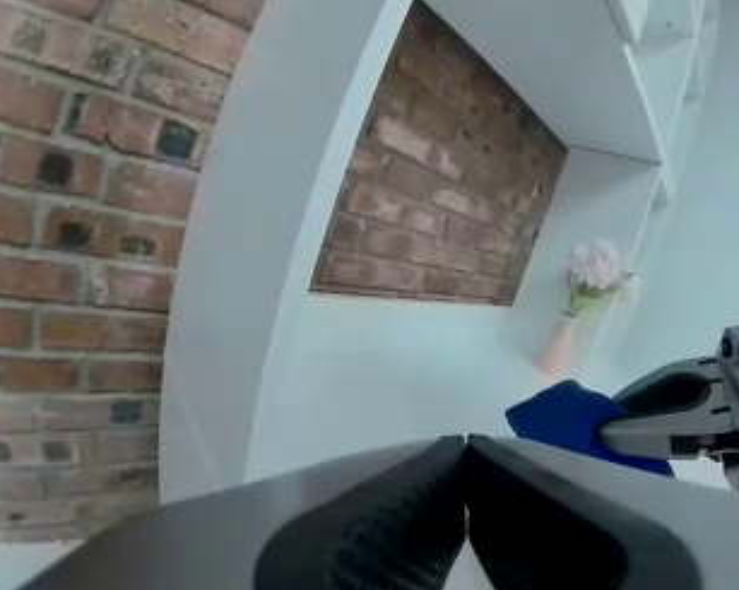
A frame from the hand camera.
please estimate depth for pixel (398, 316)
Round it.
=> 24 inches
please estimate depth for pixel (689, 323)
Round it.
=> 34 inches
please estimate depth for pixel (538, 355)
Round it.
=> 29 inches
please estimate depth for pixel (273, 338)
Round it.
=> 8 inches
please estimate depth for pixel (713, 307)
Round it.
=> 32 inches
